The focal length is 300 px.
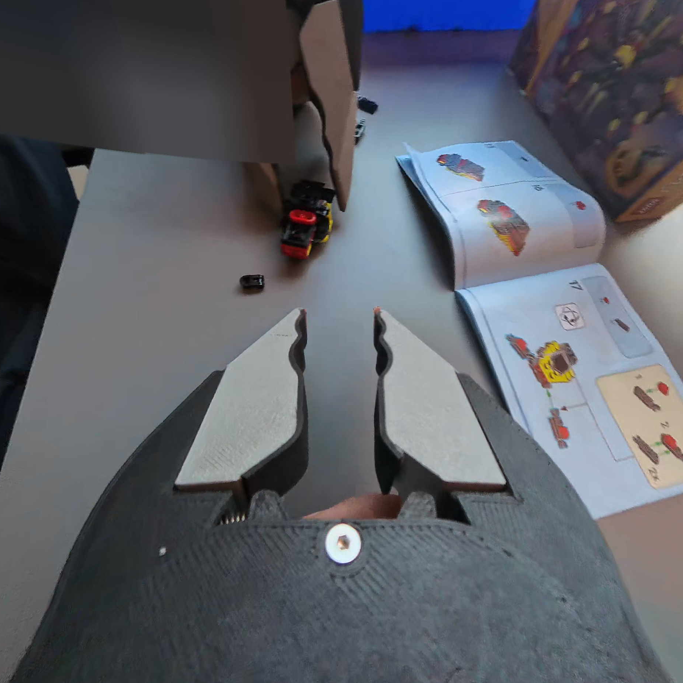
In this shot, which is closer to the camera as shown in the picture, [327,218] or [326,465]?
[326,465]

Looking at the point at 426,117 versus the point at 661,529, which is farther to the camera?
the point at 426,117

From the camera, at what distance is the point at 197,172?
225mm

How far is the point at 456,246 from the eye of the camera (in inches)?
7.13

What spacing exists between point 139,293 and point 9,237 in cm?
7.8

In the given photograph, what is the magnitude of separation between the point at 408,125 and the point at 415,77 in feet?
0.23

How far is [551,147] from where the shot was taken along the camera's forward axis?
245 millimetres

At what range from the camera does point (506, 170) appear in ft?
0.70

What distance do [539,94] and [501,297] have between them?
0.21 meters

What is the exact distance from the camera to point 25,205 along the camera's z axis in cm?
18.8

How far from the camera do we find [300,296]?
0.19 metres

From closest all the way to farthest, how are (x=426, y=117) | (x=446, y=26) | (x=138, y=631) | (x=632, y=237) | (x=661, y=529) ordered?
(x=138, y=631) < (x=661, y=529) < (x=632, y=237) < (x=426, y=117) < (x=446, y=26)

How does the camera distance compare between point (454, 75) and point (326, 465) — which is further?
point (454, 75)

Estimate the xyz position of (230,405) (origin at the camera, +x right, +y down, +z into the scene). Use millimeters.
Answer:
(-31, 17, 82)

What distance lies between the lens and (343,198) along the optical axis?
19.6 cm

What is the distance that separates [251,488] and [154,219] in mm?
215

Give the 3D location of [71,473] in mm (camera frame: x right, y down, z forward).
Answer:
(-132, 64, 145)

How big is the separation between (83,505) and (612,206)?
0.37m

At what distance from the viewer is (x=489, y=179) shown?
207 millimetres

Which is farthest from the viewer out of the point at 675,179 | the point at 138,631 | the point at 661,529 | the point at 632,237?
the point at 632,237

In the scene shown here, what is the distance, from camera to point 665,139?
176 millimetres

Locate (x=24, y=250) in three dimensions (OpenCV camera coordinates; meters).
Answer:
(-0.195, -0.056, 0.181)

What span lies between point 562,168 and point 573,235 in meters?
0.09
